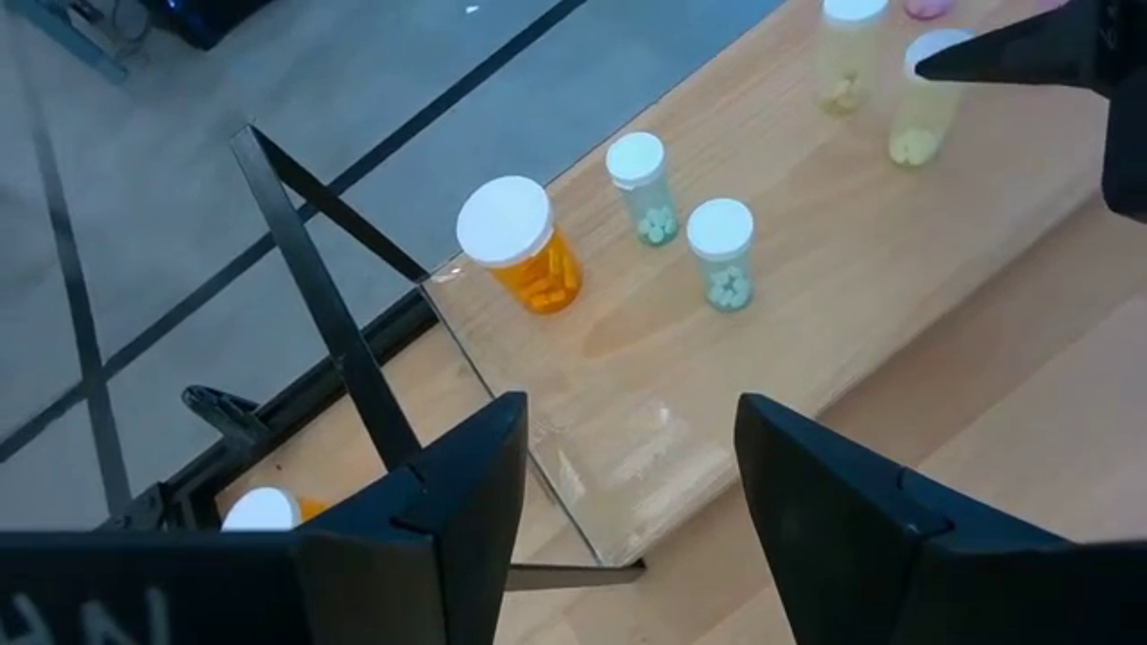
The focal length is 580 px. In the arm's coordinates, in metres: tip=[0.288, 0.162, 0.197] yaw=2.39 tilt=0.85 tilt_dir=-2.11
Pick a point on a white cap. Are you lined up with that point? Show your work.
White cap: pixel (719, 232)
Where the gripper would land, going straight down: (700, 551)
Offset right in the image ≈ 0.026 m
Offset up in the image ≈ 0.107 m
Image right, in the arm's axes = (cos(yaw), sin(yaw)) = (cos(2.39), sin(2.39)) = (-0.731, 0.683)
Image up, in the arm's axes = (-sin(yaw), cos(yaw)) = (-0.683, -0.731)
Move = offset right × image right + offset up × image up = 0.026 × (-0.731, 0.683) + 0.107 × (-0.683, -0.731) = (-0.092, -0.060) m
Goal = tip + move = (0.288, 0.162) + (-0.092, -0.060) = (0.196, 0.102) m
Length of the move = √((-0.092)² + (-0.060)²) = 0.110 m
Lined up (within 0.02 m)? 0.110 ≥ 0.02, so no
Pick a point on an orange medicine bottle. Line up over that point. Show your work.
Orange medicine bottle: pixel (511, 240)
Where the gripper would land, going straight down: (700, 551)
Offset right in the image ≈ -0.064 m
Offset up in the image ≈ 0.120 m
Image right, in the arm's axes = (cos(yaw), sin(yaw)) = (cos(2.39), sin(2.39)) = (-0.731, 0.683)
Image up, in the arm's axes = (-sin(yaw), cos(yaw)) = (-0.683, -0.731)
Move = offset right × image right + offset up × image up = -0.064 × (-0.731, 0.683) + 0.120 × (-0.683, -0.731) = (-0.035, -0.131) m
Goal = tip + move = (0.288, 0.162) + (-0.035, -0.131) = (0.253, 0.031) m
Length of the move = √((-0.035)² + (-0.131)²) = 0.136 m
Lined up before moving (within 0.02 m)? 0.136 ≥ 0.02, so no
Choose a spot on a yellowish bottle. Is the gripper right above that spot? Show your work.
Yellowish bottle: pixel (929, 101)
Where the gripper would land, going straight down: (700, 551)
Offset right in the image ≈ 0.121 m
Offset up in the image ≈ 0.166 m
Image right, in the arm's axes = (cos(yaw), sin(yaw)) = (cos(2.39), sin(2.39)) = (-0.731, 0.683)
Image up, in the arm's axes = (-sin(yaw), cos(yaw)) = (-0.683, -0.731)
Move = offset right × image right + offset up × image up = 0.121 × (-0.731, 0.683) + 0.166 × (-0.683, -0.731) = (-0.202, -0.039) m
Goal = tip + move = (0.288, 0.162) + (-0.202, -0.039) = (0.086, 0.123) m
Length of the move = √((-0.202)² + (-0.039)²) = 0.206 m
Lined up (within 0.02 m)? 0.206 ≥ 0.02, so no
